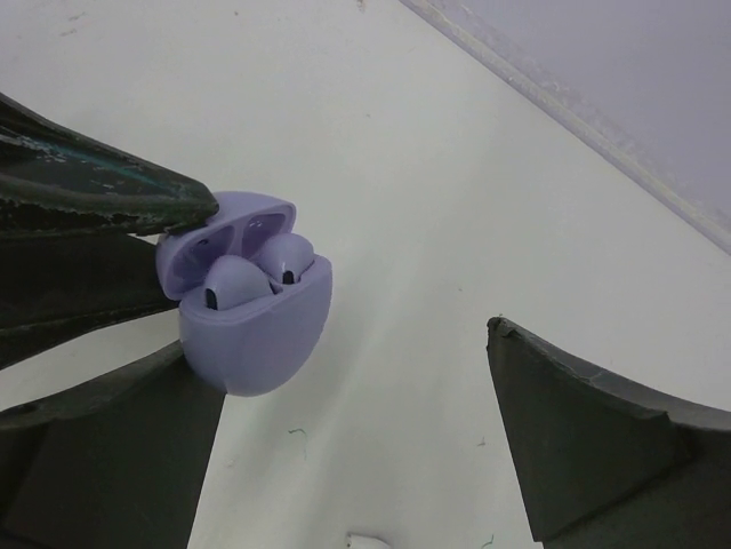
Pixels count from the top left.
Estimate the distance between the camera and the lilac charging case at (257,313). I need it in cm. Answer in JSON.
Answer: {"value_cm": 10.6}
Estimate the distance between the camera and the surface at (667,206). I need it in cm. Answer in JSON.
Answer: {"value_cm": 47.8}
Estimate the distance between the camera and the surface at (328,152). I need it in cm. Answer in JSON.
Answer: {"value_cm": 33.4}
